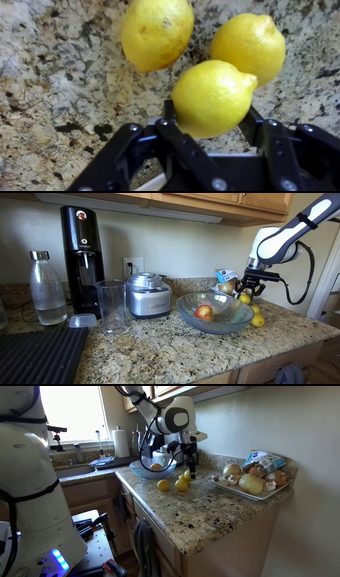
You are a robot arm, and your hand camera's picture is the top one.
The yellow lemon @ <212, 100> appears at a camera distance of 134 millimetres.
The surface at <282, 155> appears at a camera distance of 87 millimetres.
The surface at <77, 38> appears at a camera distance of 189 millimetres.
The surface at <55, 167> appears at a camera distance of 269 millimetres.
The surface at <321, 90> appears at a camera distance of 242 millimetres.
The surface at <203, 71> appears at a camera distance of 140 millimetres.
